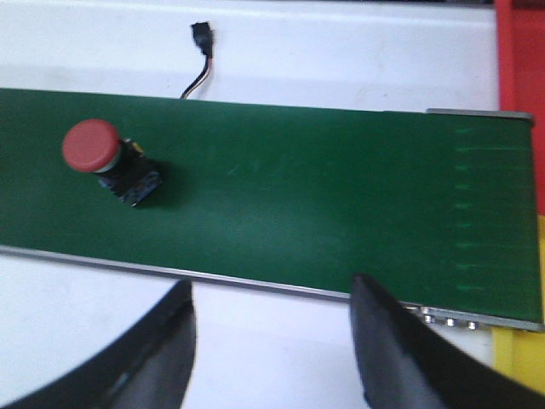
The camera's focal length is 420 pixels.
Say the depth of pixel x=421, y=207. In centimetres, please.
31.0 centimetres
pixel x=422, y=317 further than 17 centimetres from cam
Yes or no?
Yes
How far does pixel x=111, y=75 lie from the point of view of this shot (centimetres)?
47.6 centimetres
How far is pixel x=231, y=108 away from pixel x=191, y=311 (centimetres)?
27.2 centimetres
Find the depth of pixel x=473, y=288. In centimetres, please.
28.8 centimetres
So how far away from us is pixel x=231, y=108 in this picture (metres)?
0.358 metres
